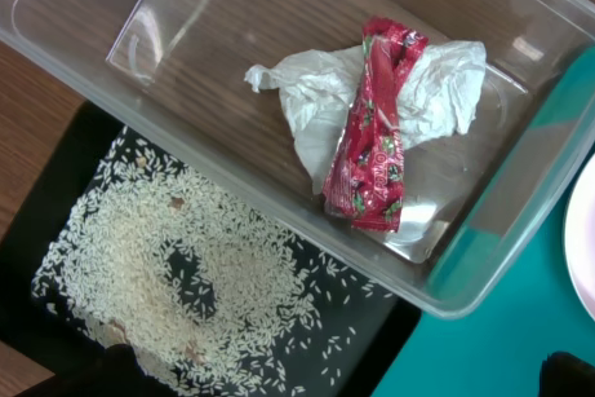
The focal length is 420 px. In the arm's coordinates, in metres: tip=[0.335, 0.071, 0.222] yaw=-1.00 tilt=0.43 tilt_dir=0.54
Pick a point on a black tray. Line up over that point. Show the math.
Black tray: at (12, 317)
Going straight down, the gripper lands at: (336, 257)
Gap right in the image ~ -0.239 m
Gap up in the image ~ -0.046 m
Image right, in the arm's axes = (cos(yaw), sin(yaw)) = (cos(-1.00), sin(-1.00)) = (0.540, -0.841)
Image up, in the arm's axes = (-sin(yaw), cos(yaw)) = (0.841, 0.540)
Move = gap right * image right + gap up * image up = -0.239 * (0.540, -0.841) + (-0.046) * (0.841, 0.540) = (-0.168, 0.176) m
New position = tip + move = (0.335, 0.071) + (-0.168, 0.176) = (0.167, 0.247) m
Length of the move = sqrt((-0.168)**2 + 0.176**2) = 0.243 m
Lined up before the move (within 0.02 m)? 0.243 >= 0.02, so no
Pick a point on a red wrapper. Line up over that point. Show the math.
Red wrapper: at (364, 180)
Going straight down, the gripper lands at: (336, 257)
Gap right in the image ~ 0.017 m
Gap up in the image ~ 0.056 m
Image right, in the arm's axes = (cos(yaw), sin(yaw)) = (cos(-1.00), sin(-1.00)) = (0.540, -0.841)
Image up, in the arm's axes = (-sin(yaw), cos(yaw)) = (0.841, 0.540)
Move = gap right * image right + gap up * image up = 0.017 * (0.540, -0.841) + 0.056 * (0.841, 0.540) = (0.056, 0.016) m
New position = tip + move = (0.335, 0.071) + (0.056, 0.016) = (0.391, 0.087) m
Length of the move = sqrt(0.056**2 + 0.016**2) = 0.058 m
Lined up before the move (within 0.02 m)? 0.058 >= 0.02, so no
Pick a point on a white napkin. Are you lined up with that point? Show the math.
White napkin: at (316, 76)
Going straight down, the gripper lands at: (336, 257)
Gap right in the image ~ -0.014 m
Gap up in the image ~ 0.118 m
Image right, in the arm's axes = (cos(yaw), sin(yaw)) = (cos(-1.00), sin(-1.00)) = (0.540, -0.841)
Image up, in the arm's axes = (-sin(yaw), cos(yaw)) = (0.841, 0.540)
Move = gap right * image right + gap up * image up = -0.014 * (0.540, -0.841) + 0.118 * (0.841, 0.540) = (0.092, 0.075) m
New position = tip + move = (0.335, 0.071) + (0.092, 0.075) = (0.427, 0.146) m
Length of the move = sqrt(0.092**2 + 0.075**2) = 0.119 m
Lined up (within 0.02 m)? 0.119 >= 0.02, so no
